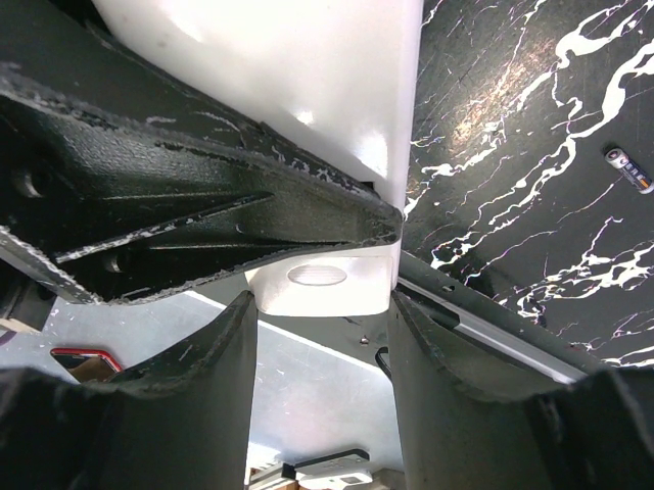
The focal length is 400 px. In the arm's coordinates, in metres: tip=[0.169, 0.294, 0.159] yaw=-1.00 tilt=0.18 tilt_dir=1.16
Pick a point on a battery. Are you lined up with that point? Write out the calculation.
Battery: at (616, 157)
Going straight down, the gripper lands at: (326, 301)
Offset right in the picture ≈ 0.172 m
Offset up in the picture ≈ -0.013 m (measured in the arm's xy plane; from this camera angle, the point appears above the landing spot)
Picture right, in the arm's axes = (cos(yaw), sin(yaw)) = (cos(-1.00), sin(-1.00)) = (0.540, -0.841)
Picture up, in the arm's axes = (-sin(yaw), cos(yaw)) = (0.841, 0.540)
Move = offset right × picture right + offset up × picture up = 0.172 × (0.540, -0.841) + (-0.013) × (0.841, 0.540) = (0.082, -0.152) m
New position = tip + move = (0.169, 0.294) + (0.082, -0.152) = (0.251, 0.142) m
Distance to move = √(0.082² + (-0.152)²) = 0.173 m
Lined up (within 0.02 m)? 0.173 ≥ 0.02, so no
